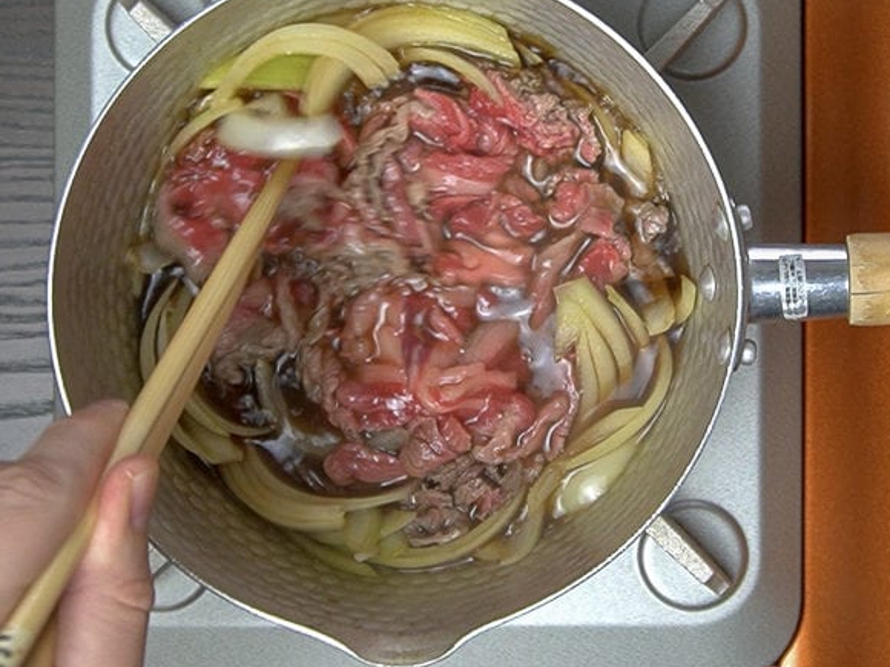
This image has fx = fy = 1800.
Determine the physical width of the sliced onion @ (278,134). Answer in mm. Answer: 13
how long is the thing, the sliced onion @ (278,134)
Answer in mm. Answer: 38
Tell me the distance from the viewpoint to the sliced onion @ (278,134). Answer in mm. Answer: 540
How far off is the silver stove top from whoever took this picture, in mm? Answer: 575
